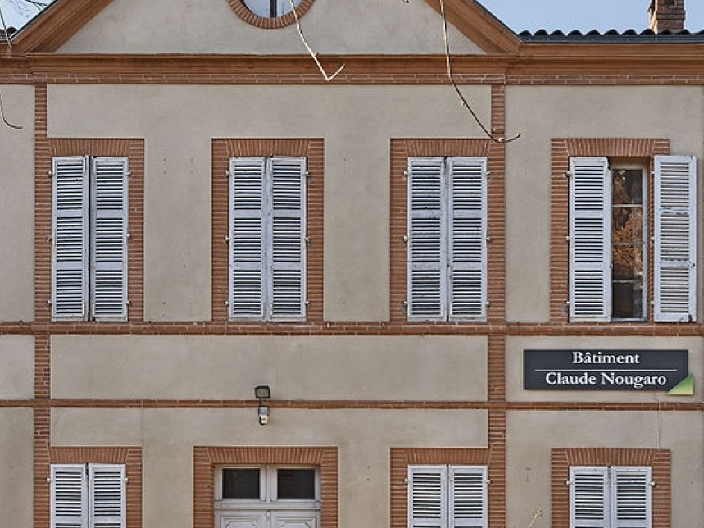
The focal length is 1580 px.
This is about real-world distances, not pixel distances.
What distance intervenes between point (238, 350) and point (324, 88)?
299cm

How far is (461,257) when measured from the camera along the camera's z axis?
16980mm

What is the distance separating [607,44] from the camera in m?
17.1

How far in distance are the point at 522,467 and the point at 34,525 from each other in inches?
205

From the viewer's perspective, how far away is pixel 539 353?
16.9 meters

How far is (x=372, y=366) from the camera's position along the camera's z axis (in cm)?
1684

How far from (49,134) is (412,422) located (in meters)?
5.01

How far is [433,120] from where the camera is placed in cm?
1709

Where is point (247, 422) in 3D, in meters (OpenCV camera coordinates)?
(-1.11, 1.69, 16.78)

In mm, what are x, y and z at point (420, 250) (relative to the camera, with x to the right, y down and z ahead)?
(736, -144, 16978)

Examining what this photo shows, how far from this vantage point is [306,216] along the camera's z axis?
17.0 meters

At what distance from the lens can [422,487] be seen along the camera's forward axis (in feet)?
54.7

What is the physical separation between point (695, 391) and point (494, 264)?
250cm

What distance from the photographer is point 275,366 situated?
1682 cm

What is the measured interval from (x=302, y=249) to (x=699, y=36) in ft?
15.8

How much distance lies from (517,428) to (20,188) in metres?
5.95

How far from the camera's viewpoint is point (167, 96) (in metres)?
17.1

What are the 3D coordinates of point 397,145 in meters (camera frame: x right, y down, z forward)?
(0.49, -1.27, 17.05)
